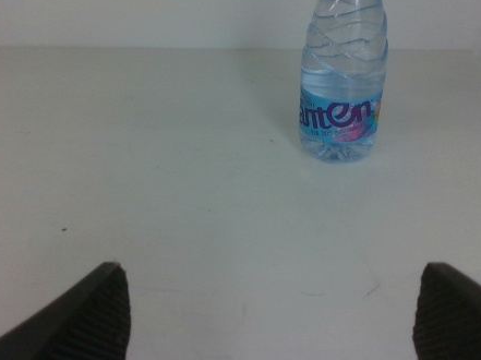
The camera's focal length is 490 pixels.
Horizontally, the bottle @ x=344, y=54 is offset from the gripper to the right.
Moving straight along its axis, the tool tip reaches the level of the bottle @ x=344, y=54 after 10.2 in.
